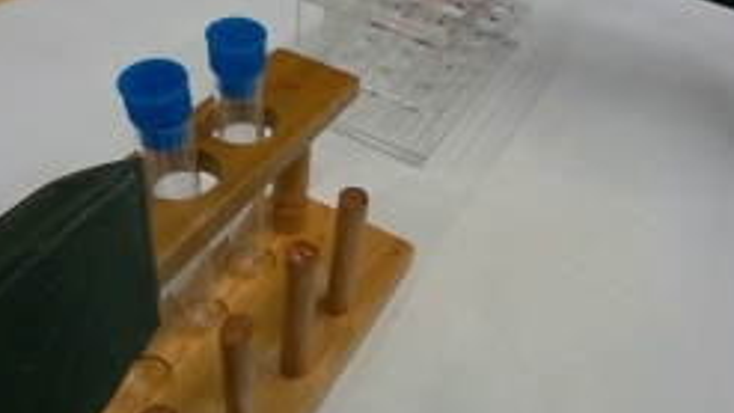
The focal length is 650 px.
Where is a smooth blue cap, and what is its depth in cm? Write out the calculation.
Position in the image: (233, 34)
Opposite edges: (236, 19), (236, 96)
Size in pixels = 96 − 19 = 77 px
True size ≈ 2.1 cm
Depth = focal length × true size ÷ size in pixels = 650 × 2.1 ÷ 77 = 17.7 cm
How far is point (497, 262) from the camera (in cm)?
28.8
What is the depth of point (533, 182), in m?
0.334
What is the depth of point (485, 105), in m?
0.382
